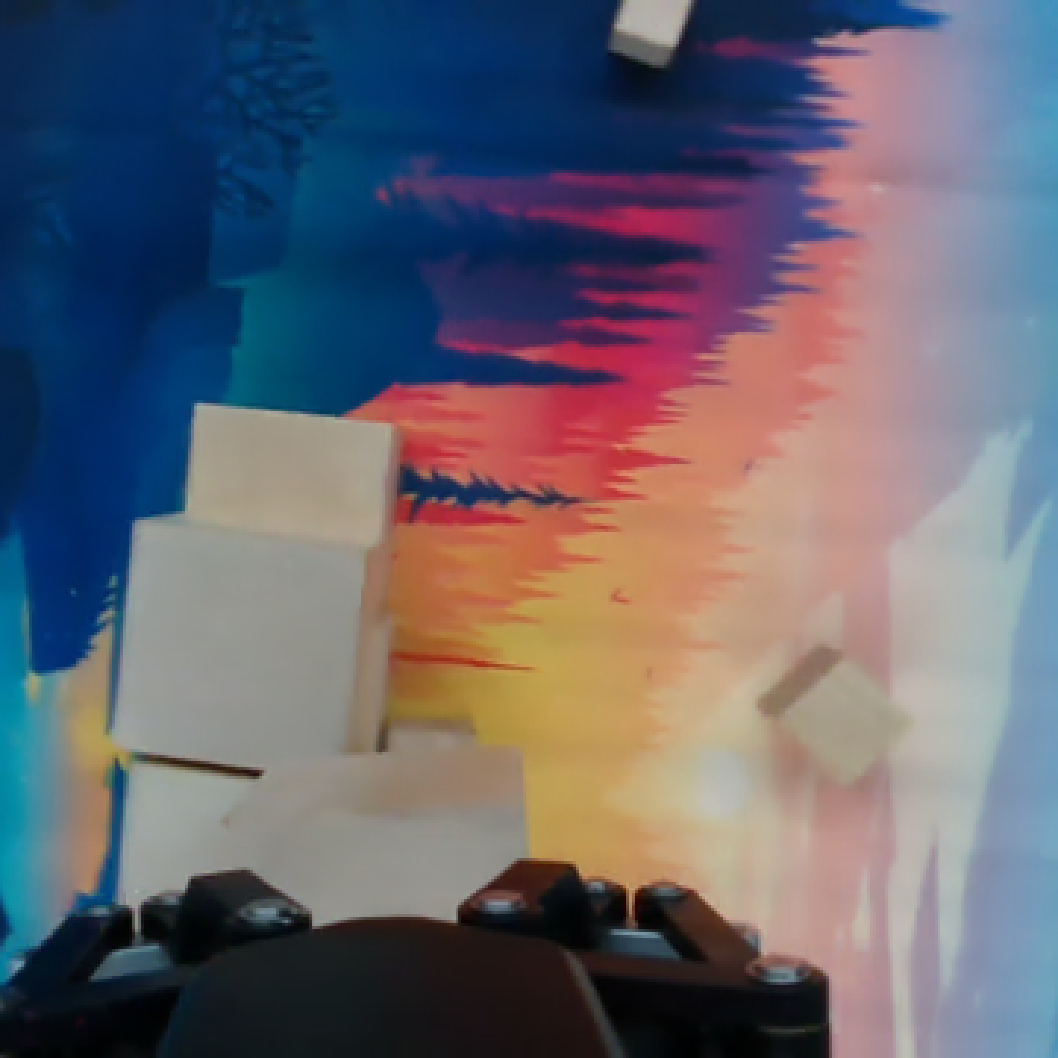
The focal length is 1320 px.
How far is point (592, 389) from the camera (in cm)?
44.5
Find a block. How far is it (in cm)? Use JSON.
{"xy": [286, 471], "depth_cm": 39.3}
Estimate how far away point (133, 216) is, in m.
0.449
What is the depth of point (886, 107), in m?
0.435
